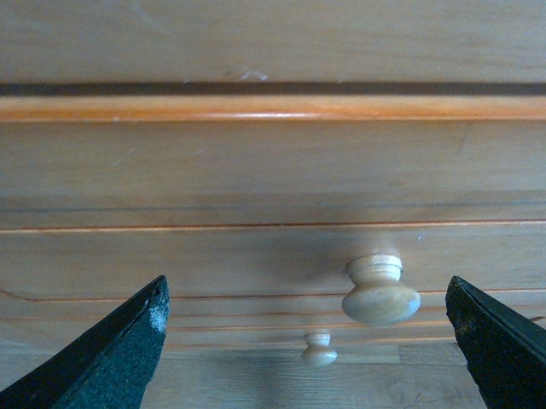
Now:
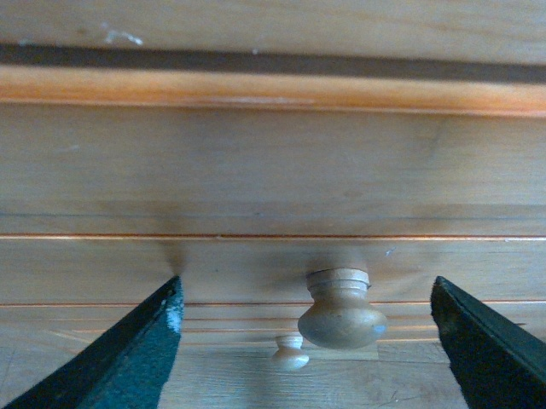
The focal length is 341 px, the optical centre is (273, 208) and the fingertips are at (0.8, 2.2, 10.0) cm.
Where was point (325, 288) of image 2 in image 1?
[364, 271]
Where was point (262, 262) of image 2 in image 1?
[311, 250]
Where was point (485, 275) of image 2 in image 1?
[503, 260]
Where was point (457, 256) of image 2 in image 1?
[479, 240]
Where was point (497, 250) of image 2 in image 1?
[513, 233]
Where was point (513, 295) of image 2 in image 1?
[530, 280]
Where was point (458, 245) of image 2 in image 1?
[479, 229]
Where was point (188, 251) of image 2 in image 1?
[252, 240]
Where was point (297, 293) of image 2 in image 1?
[335, 282]
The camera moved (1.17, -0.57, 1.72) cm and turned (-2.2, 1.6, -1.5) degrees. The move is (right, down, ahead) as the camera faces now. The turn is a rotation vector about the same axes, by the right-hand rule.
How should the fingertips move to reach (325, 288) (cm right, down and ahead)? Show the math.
Match in image 1: (364, 271)
Lens distortion: small
Corrected for the turn = (364, 271) rotated by (2.2, -1.6, 1.5) degrees = (352, 259)
Shift in y = 259 − 288 = -29 px
Pixels from centre = 259 − 208 = 51 px
Depth = (focal length × move down − pixels from centre × move ahead) / shift = (341 × (-0.57) − 51 × 1.72) / (-29) = (-194.37 − 87.72) / (-29) = -282.09 / (-29) = 9.7 cm
Right of the camera = (x − centre x) × depth / focal length = (325 − 273) × 9.7 / 341 = 1.5 cm
Down from the camera = (y − centre y) × depth / focal length = (288 − 208) × 9.7 / 341 = 2.3 cm
Offset = (right, down, depth) − fingertips = (1.5, 2.3, 9.7) − (0.8, 2.2, 10.0) = (0.7, 0.1, -0.3) cm
Between the fingers? yes
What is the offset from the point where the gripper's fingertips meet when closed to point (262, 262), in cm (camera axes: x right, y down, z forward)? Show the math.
Match in image 1: (311, 250)
Lens distortion: small
Corrected for the turn = (311, 250) rotated by (2.2, -1.6, 1.5) degrees = (300, 238)
Shift in x = 300 − 262 = 38 px
Pixels from centre = 300 − 273 = 27 px
Depth = (focal length × move right − pixels from centre × move ahead) / shift = (341 × 1.17 − 27 × 1.72) / 38 = (398.97 − 46.44) / 38 = 352.53 / 38 = 9.3 cm
Right of the camera = (x − centre x) × depth / focal length = (262 − 273) × 9.3 / 341 = -0.3 cm
Down from the camera = (y − centre y) × depth / focal length = (262 − 208) × 9.3 / 341 = 1.5 cm
Offset = (right, down, depth) − fingertips = (-0.3, 1.5, 9.3) − (0.8, 2.2, 10.0) = (-1.1, -0.7, -0.7) cm
Between the fingers? maybe
